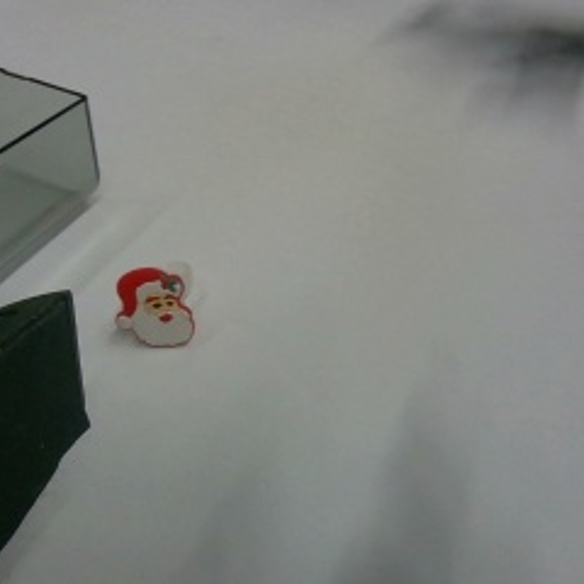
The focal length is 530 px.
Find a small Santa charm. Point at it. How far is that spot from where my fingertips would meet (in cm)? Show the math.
Where the fingertips would meet: at (334, 327), depth: about 11.4 cm
Small Santa charm: at (154, 312), depth: about 15.6 cm
Forward = object depth - fingertip depth = 15.6 - 11.4 = 4.2 cm
Right of the fingertips: about -5.0 cm
Down from the fingertips: about -0.2 cm
Straight-line distance = sqrt(forward^2 + right^2 + down^2) = sqrt(4.2^2 + (-5.0)^2 + (-0.2)^2) = 6.5 cm
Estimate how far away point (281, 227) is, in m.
0.211
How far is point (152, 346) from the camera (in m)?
0.166
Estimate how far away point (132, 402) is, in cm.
15.2
